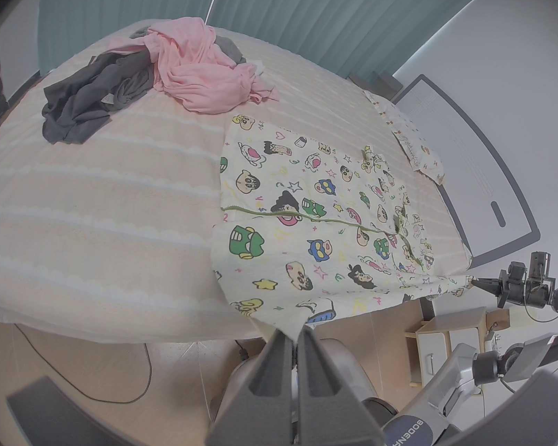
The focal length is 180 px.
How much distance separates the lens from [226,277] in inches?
7.81

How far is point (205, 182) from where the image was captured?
257 mm

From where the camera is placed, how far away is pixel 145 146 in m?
0.241

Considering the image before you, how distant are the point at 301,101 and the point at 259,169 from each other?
0.393 meters

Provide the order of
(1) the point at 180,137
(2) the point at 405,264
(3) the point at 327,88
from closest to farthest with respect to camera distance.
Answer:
(1) the point at 180,137, (2) the point at 405,264, (3) the point at 327,88

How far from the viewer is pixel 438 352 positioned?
1.837ft

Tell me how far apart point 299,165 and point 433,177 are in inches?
40.17

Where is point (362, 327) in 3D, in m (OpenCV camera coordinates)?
(0.401, 0.504, 0.725)

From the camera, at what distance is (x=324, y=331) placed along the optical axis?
64.3 cm

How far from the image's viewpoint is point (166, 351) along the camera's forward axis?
0.420 meters

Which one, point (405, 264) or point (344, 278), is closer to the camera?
point (344, 278)

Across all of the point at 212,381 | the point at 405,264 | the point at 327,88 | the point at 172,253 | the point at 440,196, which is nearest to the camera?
the point at 172,253

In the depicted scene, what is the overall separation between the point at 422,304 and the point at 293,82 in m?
1.521

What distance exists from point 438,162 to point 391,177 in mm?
673

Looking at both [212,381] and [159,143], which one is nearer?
[159,143]

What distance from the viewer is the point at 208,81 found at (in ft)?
0.964

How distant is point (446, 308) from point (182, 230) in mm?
1452

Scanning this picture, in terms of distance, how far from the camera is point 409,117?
1082 millimetres

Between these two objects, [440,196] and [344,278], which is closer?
[344,278]

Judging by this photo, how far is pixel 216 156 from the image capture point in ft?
0.946

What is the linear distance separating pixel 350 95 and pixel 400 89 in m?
0.817

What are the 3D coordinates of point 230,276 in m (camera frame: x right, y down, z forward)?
(-0.056, 0.061, 0.197)

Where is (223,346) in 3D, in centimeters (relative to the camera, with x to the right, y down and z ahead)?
(-18.6, 39.8, 49.5)
